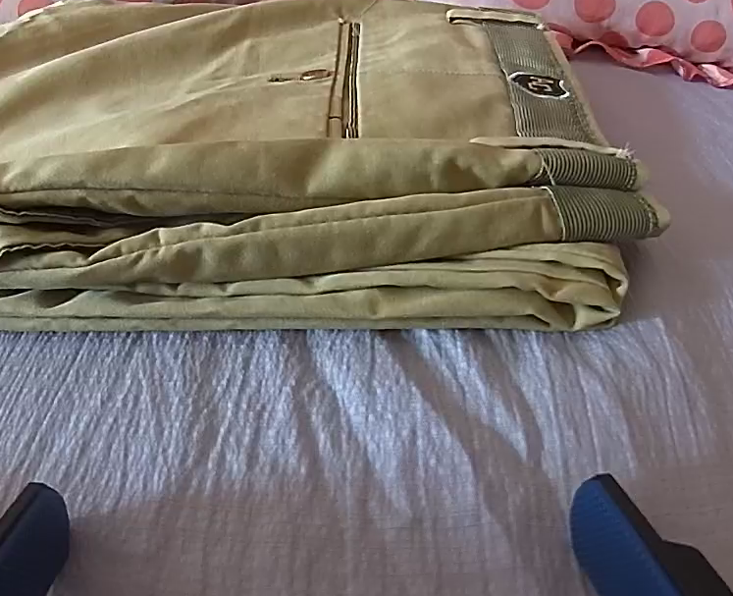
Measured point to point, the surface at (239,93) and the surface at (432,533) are 6.9 inches apart.
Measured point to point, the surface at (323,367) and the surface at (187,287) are 1.6 inches apart.
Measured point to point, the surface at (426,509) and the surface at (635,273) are 4.2 inches apart.
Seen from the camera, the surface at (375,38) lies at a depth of 10.5 inches.
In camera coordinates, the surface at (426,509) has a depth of 4.5 inches.
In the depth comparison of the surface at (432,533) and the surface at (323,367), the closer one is the surface at (432,533).
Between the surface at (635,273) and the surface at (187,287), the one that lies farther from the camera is the surface at (635,273).
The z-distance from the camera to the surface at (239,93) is 8.6 inches.
